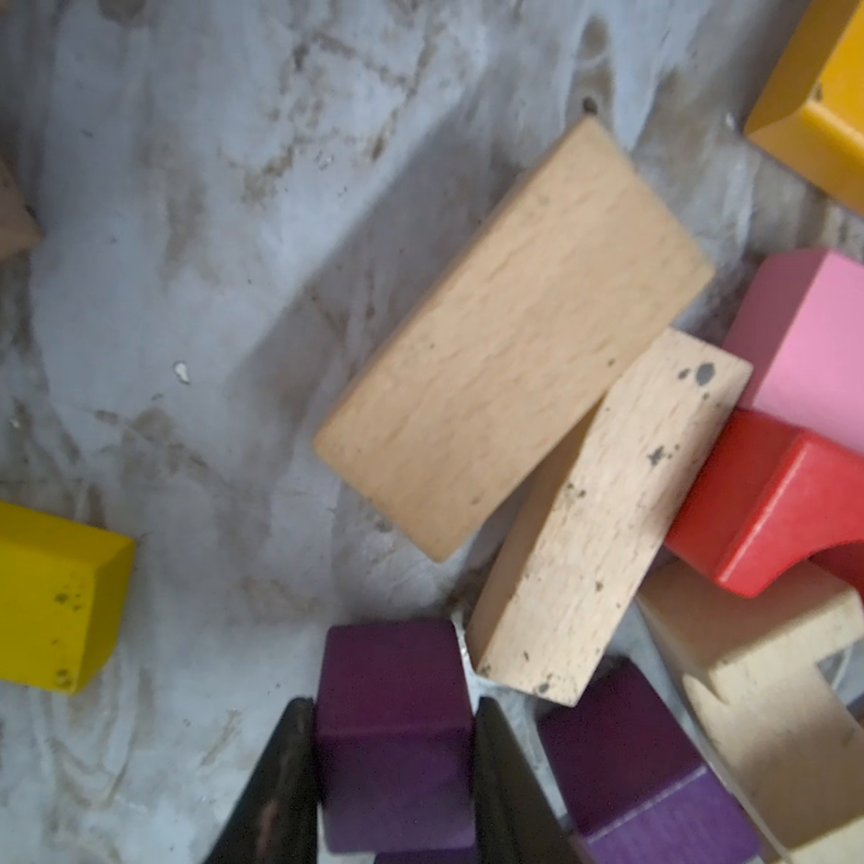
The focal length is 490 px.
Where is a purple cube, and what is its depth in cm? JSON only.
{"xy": [392, 721], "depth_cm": 8.5}
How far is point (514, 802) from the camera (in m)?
0.068
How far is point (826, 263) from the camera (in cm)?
8.3
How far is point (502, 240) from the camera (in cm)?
6.7
